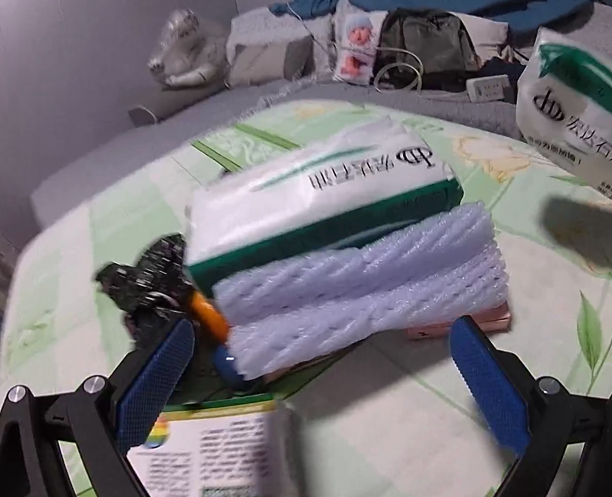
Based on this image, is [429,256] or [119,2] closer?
[429,256]

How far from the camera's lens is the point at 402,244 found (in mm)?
138

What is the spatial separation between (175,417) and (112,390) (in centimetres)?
9.5

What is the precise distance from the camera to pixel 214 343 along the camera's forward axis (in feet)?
0.667

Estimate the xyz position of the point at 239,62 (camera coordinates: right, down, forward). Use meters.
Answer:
(-0.428, -1.145, 1.706)

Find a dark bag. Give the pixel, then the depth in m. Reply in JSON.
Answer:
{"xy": [427, 40], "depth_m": 1.001}

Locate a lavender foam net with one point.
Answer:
(363, 295)

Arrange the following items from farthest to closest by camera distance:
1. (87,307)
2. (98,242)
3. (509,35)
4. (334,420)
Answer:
(509,35) → (98,242) → (87,307) → (334,420)

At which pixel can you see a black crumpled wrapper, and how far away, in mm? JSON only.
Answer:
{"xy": [147, 284], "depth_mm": 220}

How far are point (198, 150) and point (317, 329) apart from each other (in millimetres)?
477

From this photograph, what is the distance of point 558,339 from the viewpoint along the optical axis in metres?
0.141

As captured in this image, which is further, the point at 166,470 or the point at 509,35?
the point at 509,35

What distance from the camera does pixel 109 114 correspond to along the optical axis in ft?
4.963

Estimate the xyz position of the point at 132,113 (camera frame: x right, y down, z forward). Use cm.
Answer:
(-104.0, -77.7, 155.9)

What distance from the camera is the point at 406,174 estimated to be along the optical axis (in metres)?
0.144

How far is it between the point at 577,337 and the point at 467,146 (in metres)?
0.270

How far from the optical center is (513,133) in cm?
72.9

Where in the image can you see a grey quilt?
[218, 104]

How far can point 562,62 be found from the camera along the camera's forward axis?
0.104 m

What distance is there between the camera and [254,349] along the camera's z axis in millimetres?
128

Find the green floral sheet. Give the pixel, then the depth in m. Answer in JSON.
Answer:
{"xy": [582, 304], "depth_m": 0.149}

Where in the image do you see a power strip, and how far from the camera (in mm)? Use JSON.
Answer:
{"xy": [488, 88], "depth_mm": 795}

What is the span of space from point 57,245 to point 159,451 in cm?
42.2
